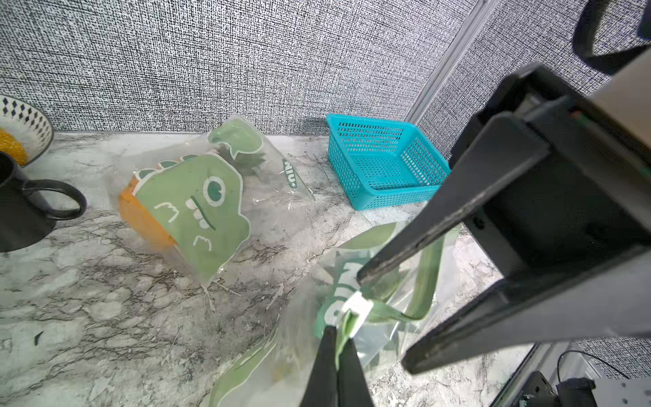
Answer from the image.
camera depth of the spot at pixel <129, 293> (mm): 309
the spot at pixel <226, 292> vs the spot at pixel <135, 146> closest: spot at pixel <226, 292>
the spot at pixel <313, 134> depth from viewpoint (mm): 693
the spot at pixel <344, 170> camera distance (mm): 554
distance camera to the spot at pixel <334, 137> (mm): 534
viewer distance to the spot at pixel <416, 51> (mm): 682
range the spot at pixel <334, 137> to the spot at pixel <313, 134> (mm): 179
